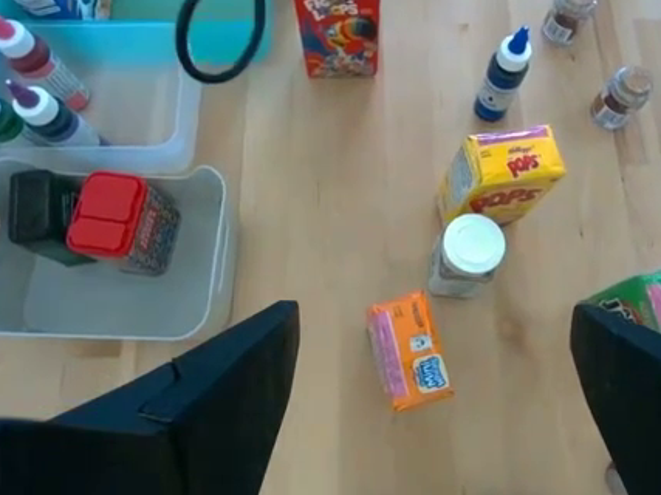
Determine the physical width of the red-lidded container at (126, 215). Answer: ~0.09 metres.
Depth of the orange box at (404, 339) from the viewer? Answer: ~0.32 metres.
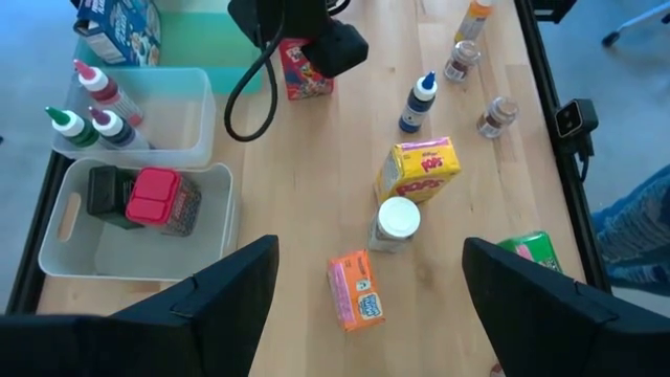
Determine the physical width of the orange box at (350, 271). Answer: ~0.04 metres.
Depth of the orange box at (350, 271) from the viewer? Answer: ~0.32 metres.
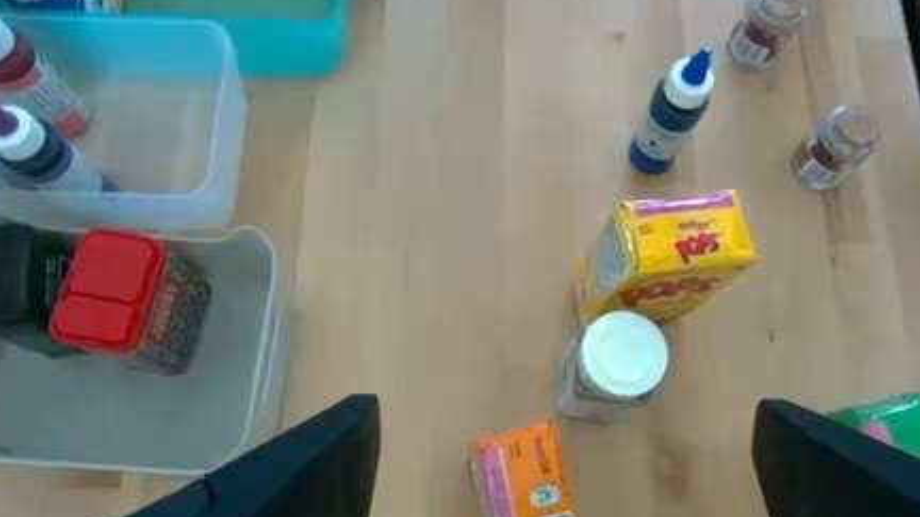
Depth of the red-lidded container at (133, 307) from the viewer? Answer: ~0.37 metres.
